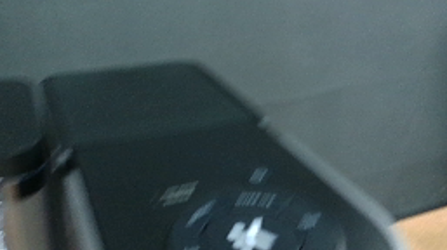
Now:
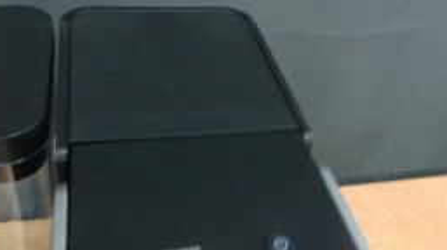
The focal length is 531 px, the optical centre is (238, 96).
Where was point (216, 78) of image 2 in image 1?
[180, 100]
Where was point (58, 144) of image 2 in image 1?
[63, 147]
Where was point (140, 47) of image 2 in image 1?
[111, 91]
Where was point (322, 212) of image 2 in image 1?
[285, 158]
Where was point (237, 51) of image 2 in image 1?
[192, 84]
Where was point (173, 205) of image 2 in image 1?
[166, 169]
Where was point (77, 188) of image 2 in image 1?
[86, 168]
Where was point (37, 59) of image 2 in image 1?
[27, 106]
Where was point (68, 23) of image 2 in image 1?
[47, 84]
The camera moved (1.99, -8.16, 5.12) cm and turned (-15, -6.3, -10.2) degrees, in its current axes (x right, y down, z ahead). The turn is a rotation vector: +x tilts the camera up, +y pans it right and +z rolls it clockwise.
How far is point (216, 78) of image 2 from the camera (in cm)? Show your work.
Same point in image 1: (180, 100)
Lens distortion: small
With the camera's turn undone = (180, 100) rotated by (15, 6.3, 10.2) degrees = (251, -47)
Parallax in y = -47 - 78 = -125 px
Pixels from centre = -47 - 96 = -143 px
Depth = (focal length × move down - pixels from centre × move ahead) / parallax = (531 × (-8.16) - (-143) × 5.12) / (-125) = (-4332.96 - (-732.16)) / (-125) = -3600.8 / (-125) = 28.8 cm
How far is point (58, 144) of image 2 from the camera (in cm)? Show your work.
Same point in image 1: (63, 147)
Lens distortion: small
With the camera's turn undone = (63, 147) rotated by (15, 6.3, 10.2) degrees = (130, -18)
Parallax in y = -18 - 144 = -162 px
Pixels from centre = -18 - 96 = -114 px
Depth = (focal length × move down - pixels from centre × move ahead) / parallax = (531 × (-8.16) - (-114) × 5.12) / (-162) = (-4332.96 - (-583.68)) / (-162) = -3749.28 / (-162) = 23.1 cm
